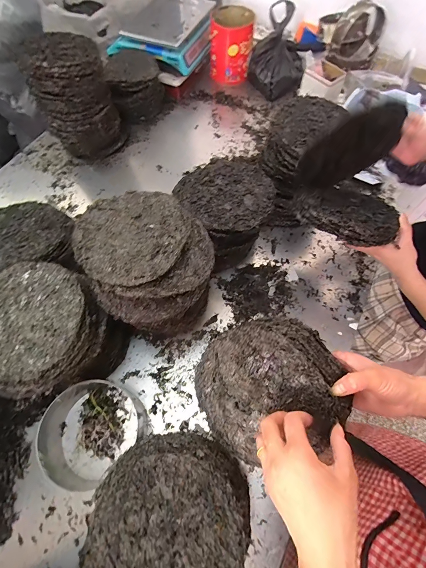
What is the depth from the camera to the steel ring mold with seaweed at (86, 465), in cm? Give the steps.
Edge pixels: (131, 389), (46, 475)
Real size across the view ≈ 23.9 cm
Apparent size = √((131 − 46)² + (475 − 389)²) = 121 px
Focal length ≈ 280 px
Distance from the camera = focal length × real size / apparent size = 280 × 23.9 / 121 = 55.3 cm
